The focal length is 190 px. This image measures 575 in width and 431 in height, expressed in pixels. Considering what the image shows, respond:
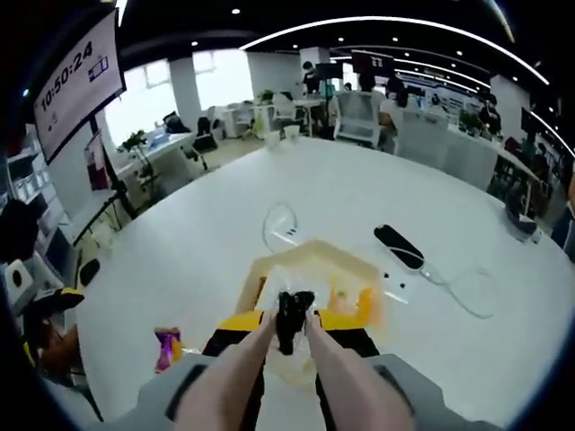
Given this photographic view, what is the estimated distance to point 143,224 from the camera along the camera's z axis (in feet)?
1.55

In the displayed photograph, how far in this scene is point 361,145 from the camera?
170.3 centimetres

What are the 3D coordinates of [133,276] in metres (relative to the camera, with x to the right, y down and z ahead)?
(-0.362, 0.123, 0.314)

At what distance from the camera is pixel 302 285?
0.27 m

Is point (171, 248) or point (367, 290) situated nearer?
point (367, 290)

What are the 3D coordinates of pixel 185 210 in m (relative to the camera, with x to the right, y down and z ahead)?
(-0.307, -0.035, 0.495)

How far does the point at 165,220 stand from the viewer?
470 mm

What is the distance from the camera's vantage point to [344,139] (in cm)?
180.6

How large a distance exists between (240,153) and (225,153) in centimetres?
37.4

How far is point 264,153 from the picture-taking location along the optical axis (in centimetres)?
79.1

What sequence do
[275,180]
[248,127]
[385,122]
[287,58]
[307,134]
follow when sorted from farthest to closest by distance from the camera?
[287,58] > [248,127] > [307,134] > [385,122] > [275,180]

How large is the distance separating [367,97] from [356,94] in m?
0.11

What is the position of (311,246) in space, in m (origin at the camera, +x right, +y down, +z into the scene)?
(0.034, 0.039, 0.310)

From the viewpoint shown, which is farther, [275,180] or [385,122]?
[385,122]

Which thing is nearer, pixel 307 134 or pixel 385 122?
pixel 385 122

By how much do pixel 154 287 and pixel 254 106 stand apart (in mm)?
4035

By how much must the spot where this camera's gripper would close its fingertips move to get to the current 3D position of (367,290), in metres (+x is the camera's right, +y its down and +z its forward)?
(0.097, 0.040, 0.113)

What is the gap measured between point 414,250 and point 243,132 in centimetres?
451.0

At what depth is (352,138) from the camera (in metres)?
1.74

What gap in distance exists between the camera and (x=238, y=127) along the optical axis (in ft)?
12.92

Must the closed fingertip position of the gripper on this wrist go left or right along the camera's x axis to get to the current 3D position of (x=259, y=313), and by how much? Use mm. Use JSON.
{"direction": "left", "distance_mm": 29}

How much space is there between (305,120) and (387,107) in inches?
82.34

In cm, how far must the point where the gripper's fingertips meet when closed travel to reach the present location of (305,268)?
17.3

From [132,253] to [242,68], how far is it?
5.67m

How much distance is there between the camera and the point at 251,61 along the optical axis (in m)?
3.86

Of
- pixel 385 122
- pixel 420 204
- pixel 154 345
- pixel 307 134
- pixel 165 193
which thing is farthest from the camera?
pixel 307 134

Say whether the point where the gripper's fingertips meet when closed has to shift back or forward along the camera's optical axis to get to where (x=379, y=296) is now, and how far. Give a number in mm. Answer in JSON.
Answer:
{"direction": "forward", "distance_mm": 100}
